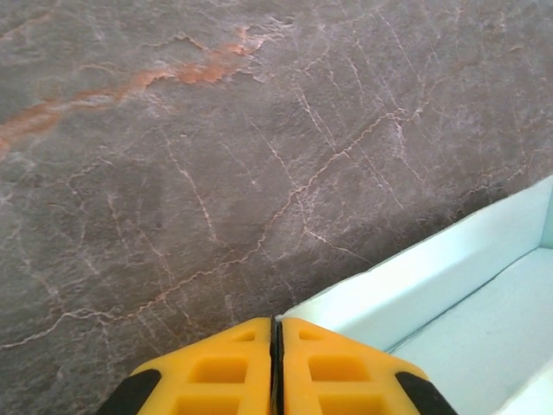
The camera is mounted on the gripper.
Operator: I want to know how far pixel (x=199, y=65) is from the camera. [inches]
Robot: 3.7 inches.
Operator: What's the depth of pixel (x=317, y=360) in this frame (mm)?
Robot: 70 millimeters.
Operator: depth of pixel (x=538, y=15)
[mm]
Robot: 167 millimeters.
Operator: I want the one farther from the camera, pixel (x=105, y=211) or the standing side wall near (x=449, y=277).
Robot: The standing side wall near (x=449, y=277).
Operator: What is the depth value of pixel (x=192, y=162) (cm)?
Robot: 9.4 centimeters.
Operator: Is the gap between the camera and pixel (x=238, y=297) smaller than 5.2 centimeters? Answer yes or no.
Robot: No.
